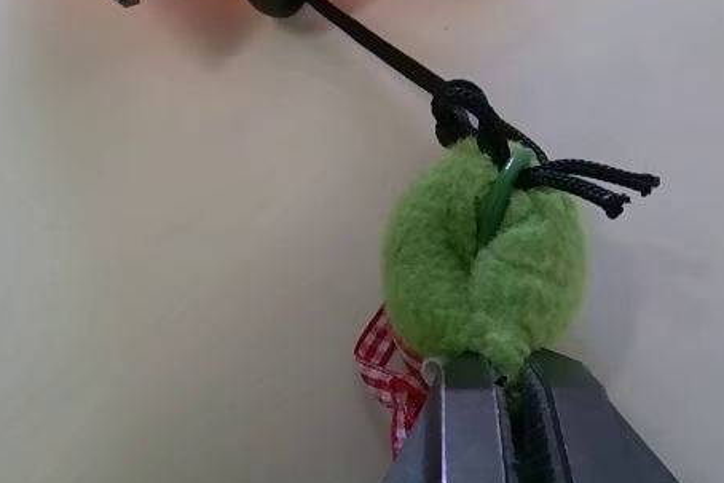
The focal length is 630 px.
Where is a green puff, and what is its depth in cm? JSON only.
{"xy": [503, 300], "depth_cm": 9.2}
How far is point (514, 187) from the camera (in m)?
0.100
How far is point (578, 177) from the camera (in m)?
0.096
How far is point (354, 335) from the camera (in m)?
0.119
